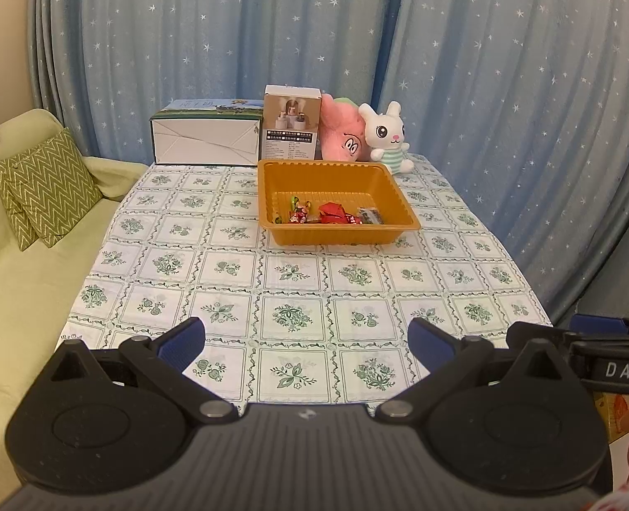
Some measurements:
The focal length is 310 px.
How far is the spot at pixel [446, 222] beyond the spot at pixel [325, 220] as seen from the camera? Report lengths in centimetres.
around 9.9 cm
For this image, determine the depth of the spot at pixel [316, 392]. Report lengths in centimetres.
around 33.9 cm
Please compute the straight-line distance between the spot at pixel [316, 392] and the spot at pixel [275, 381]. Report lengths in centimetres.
around 4.9 cm
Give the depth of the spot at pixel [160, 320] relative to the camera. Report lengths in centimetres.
around 37.8 cm
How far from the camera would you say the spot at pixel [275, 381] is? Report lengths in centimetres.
around 34.3 cm
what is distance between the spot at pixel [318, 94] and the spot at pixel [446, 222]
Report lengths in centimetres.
around 41.7 cm
